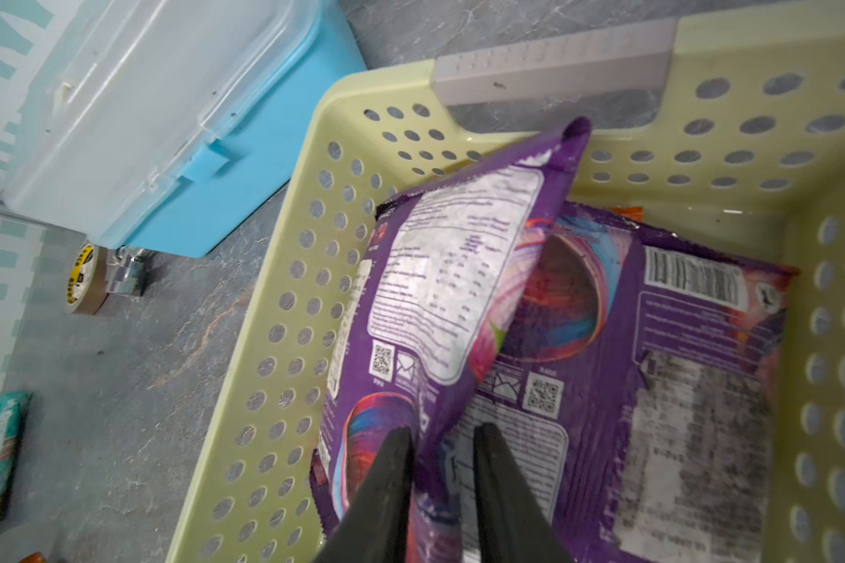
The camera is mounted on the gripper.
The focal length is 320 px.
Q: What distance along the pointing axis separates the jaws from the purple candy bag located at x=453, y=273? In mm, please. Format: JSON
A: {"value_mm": 23}
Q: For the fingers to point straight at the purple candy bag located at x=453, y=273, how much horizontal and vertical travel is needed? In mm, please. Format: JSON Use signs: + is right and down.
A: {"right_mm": 2, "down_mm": -45}
